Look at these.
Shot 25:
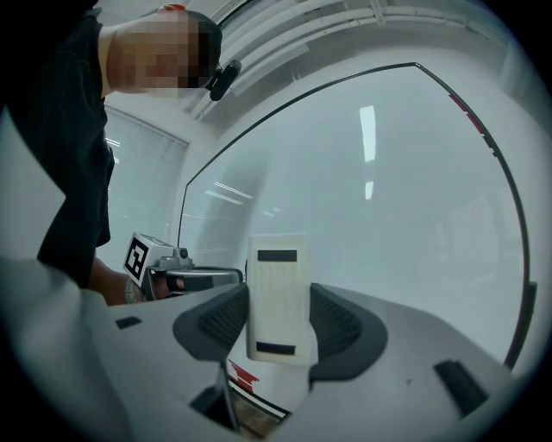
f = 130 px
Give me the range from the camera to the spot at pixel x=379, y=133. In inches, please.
7.3
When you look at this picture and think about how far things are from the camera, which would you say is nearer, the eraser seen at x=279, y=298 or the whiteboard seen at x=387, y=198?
eraser
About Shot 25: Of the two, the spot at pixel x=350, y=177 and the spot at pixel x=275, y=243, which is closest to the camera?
spot at pixel x=275, y=243
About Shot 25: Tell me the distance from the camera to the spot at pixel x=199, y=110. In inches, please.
42.7
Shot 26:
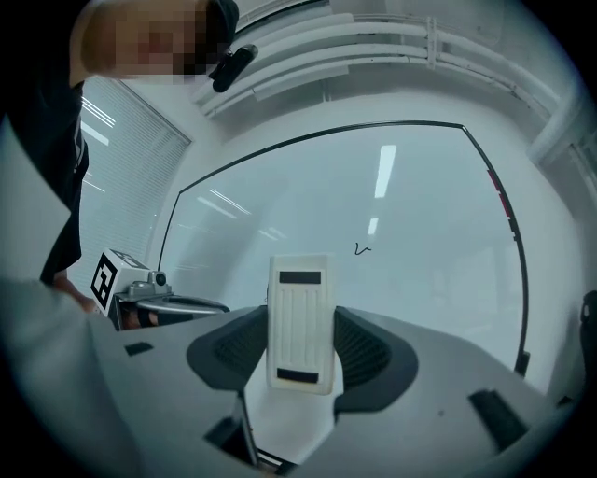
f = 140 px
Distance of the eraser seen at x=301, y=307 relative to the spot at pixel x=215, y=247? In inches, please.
15.4
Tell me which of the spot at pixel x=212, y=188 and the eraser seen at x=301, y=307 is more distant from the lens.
spot at pixel x=212, y=188
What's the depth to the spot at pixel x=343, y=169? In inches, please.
11.9
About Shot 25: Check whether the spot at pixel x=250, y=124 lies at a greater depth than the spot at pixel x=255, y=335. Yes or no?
Yes.
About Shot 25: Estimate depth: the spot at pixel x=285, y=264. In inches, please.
3.9
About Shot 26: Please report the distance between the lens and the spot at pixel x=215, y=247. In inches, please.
15.3
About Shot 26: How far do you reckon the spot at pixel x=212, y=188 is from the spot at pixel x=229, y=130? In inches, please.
54.9
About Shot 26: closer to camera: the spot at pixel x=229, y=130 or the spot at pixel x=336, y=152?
spot at pixel x=336, y=152
